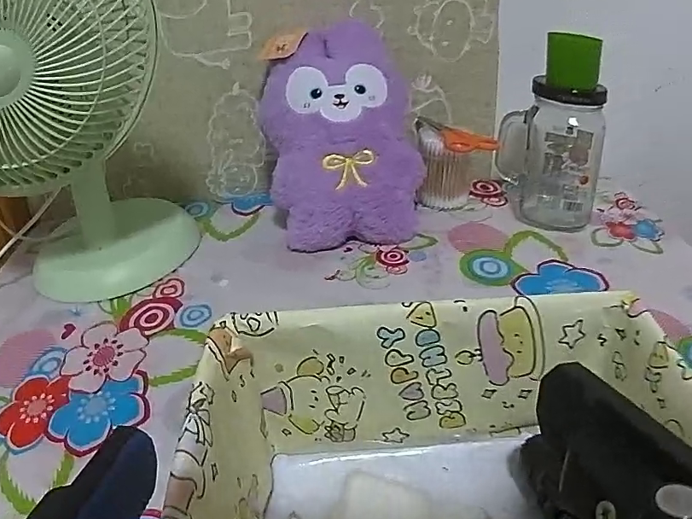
Claim one: the purple plush toy is longer than the green lid. Claim two: the purple plush toy is shorter than the green lid. Which one can be accepted, claim two or claim one?
Answer: claim one
Should the robot plan a wider path for the purple plush toy than for the green lid?
Answer: yes
If the purple plush toy and the green fan were lined up directly in front of the lens without changing how far each is from it, which would stay fully visible, the purple plush toy or the green fan?
Answer: the green fan
Looking through the back of a transparency of this image, is the purple plush toy on the right or left of the green lid?
Answer: right
Interpolating halfway from the green lid toward the purple plush toy, is the new point to the left or right of where you started?
Answer: left
Which way does the green fan travel if it's shoved outward, away from the photo's middle, right or left?
Answer: left
